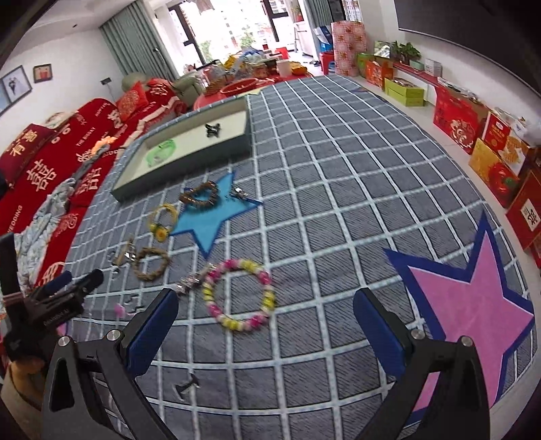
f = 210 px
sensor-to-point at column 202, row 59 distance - 3262 millimetres.
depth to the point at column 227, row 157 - 305 millimetres.
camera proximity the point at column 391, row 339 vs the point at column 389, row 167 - The point at column 391, row 339.
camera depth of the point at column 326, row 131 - 291 millimetres.
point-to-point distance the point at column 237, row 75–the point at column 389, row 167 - 1313 millimetres.
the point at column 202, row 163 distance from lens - 306 millimetres.
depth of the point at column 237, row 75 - 1072 millimetres.
